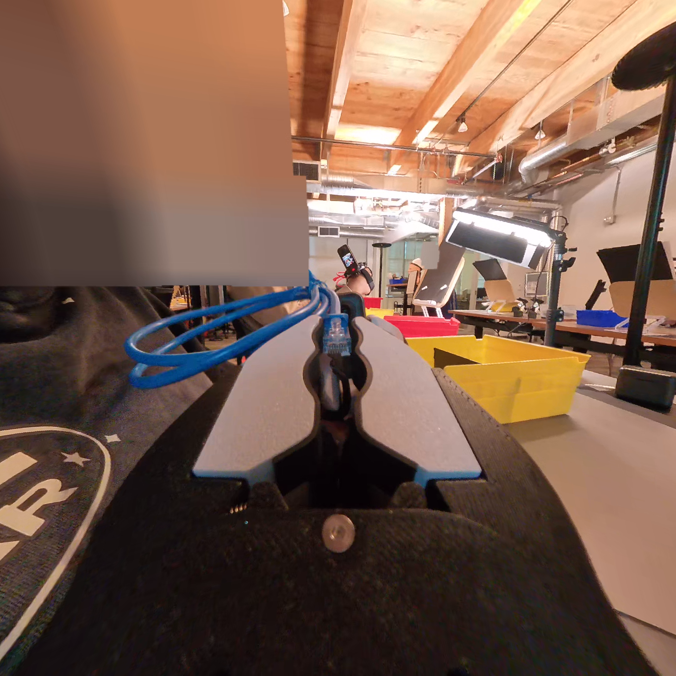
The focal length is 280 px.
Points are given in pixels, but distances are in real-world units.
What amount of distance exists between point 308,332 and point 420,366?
4.5cm

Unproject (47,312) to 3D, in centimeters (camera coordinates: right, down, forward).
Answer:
(-17.2, -1.5, 16.8)

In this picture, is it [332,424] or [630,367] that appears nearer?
[332,424]

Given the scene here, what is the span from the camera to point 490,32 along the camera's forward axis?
246.9cm

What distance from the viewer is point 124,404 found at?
178 mm

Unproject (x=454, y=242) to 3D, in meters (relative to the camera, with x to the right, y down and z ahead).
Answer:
(0.382, -0.315, 0.934)

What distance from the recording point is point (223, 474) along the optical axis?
63 mm

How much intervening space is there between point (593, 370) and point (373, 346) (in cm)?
353.6

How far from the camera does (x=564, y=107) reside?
3.764 metres

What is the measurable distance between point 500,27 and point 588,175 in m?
3.388

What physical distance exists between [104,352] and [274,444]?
190 mm

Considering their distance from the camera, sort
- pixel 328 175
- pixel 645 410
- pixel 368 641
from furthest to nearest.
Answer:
pixel 328 175
pixel 645 410
pixel 368 641

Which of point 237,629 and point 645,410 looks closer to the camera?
point 237,629

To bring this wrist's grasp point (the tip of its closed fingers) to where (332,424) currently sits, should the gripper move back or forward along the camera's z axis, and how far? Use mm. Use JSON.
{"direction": "forward", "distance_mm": 83}

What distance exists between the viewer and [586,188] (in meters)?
4.742

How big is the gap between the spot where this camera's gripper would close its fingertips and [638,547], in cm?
31.0

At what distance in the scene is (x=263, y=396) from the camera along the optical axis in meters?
0.083

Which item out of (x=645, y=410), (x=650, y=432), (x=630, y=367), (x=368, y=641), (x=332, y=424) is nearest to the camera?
(x=368, y=641)

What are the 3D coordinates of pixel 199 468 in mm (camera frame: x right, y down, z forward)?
(-31, 30, 64)

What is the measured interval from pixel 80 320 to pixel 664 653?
0.396 meters

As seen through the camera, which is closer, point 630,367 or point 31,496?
point 31,496

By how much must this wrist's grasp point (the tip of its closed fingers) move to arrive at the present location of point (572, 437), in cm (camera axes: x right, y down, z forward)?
(33.1, 14.8, 25.5)

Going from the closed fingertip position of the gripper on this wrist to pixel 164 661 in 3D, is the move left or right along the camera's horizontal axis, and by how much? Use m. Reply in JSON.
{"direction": "left", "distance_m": 0.022}

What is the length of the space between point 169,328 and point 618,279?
7.758ft

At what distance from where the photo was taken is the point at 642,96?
8.432ft

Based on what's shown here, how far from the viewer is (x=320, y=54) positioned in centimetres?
306.9

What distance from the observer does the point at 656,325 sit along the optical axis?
159.1 cm
